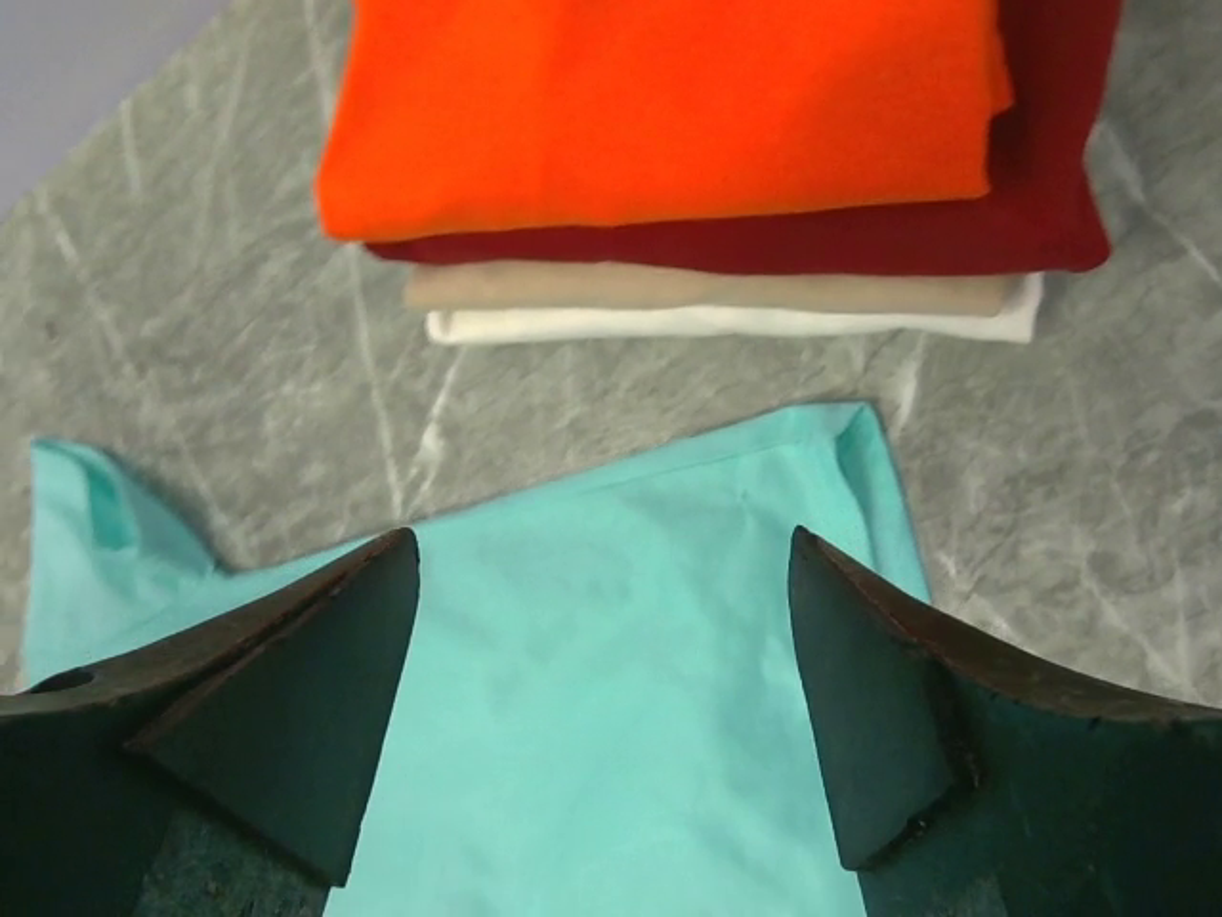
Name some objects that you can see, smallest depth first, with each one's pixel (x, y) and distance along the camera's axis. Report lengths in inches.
- dark red folded cloth: [1039, 213], 8.0 in
- orange folded cloth: [453, 115], 9.1 in
- white folded cloth: [1014, 323], 10.1 in
- beige folded cloth: [506, 283], 11.7 in
- turquoise cloth: [600, 709], 13.7 in

